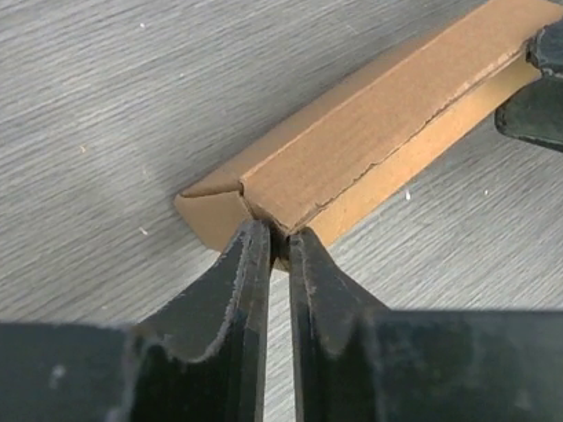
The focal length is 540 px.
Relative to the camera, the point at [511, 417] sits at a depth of 31 mm.
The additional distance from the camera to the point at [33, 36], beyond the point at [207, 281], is 103 mm.
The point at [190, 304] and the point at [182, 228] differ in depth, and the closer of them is the point at [190, 304].
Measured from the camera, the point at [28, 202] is 204 mm away.
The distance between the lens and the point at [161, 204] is 222 mm.
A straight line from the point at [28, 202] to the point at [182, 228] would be 59 mm long.
